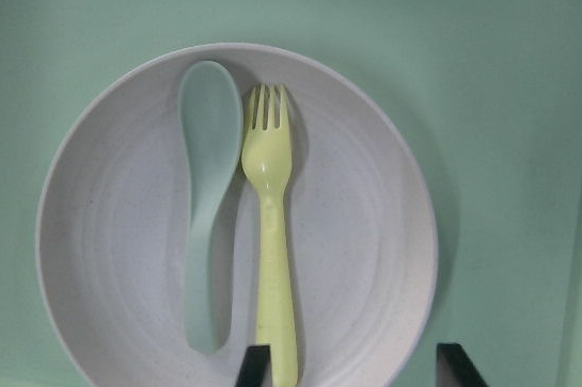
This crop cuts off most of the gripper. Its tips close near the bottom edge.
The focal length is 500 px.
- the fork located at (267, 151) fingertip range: 4.9 in.
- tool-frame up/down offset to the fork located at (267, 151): Up by 2.7 in.
